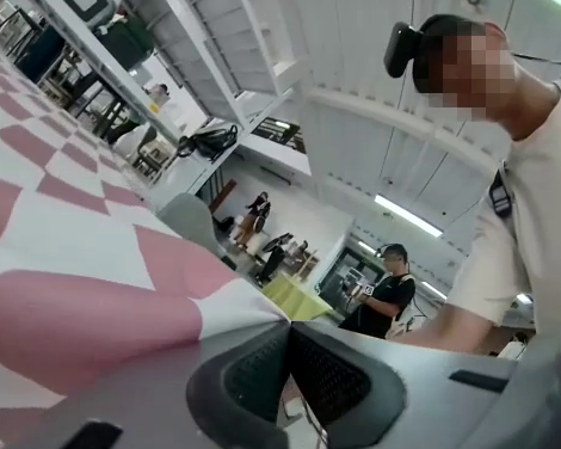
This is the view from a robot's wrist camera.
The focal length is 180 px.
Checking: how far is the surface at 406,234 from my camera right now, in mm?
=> 3573 mm
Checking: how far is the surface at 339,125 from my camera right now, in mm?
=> 2542 mm
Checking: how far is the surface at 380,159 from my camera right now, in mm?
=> 2519 mm
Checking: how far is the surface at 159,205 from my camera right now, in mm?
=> 1127 mm
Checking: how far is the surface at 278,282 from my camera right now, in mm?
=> 1384 mm
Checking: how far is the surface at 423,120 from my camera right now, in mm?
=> 1514 mm
